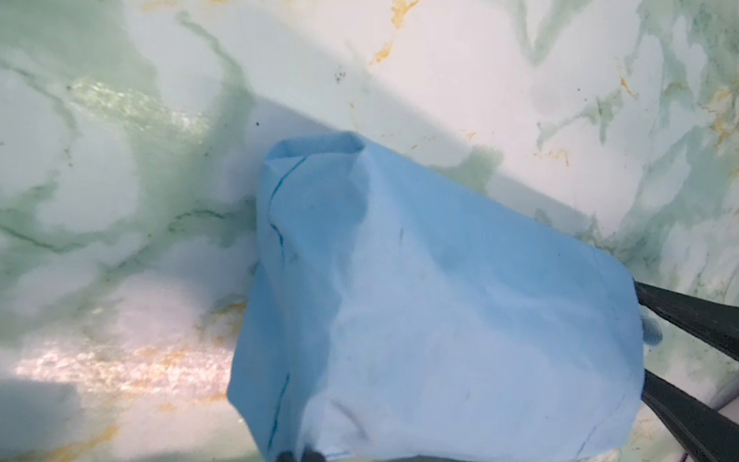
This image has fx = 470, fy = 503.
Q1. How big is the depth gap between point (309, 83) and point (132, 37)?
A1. ~3.0 cm

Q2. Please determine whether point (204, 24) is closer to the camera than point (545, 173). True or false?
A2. true

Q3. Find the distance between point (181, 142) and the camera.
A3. ~10.6 cm

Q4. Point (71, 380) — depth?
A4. ~10.6 cm

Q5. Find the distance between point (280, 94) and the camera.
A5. ~11.9 cm

